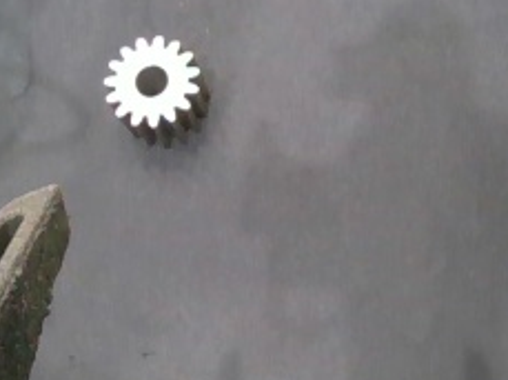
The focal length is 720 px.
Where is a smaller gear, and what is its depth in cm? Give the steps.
Pixel: (156, 83)
Edge pixels: (119, 116), (192, 62)
Size in the image = √((192 - 119)² + (116 - 62)²) = 91 px
Real size ≈ 3.9 cm
Depth = focal length × real size / size in the image = 720 × 3.9 / 91 = 30.9 cm
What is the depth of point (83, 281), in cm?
32.4
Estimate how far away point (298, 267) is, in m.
0.316
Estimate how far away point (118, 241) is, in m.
0.326
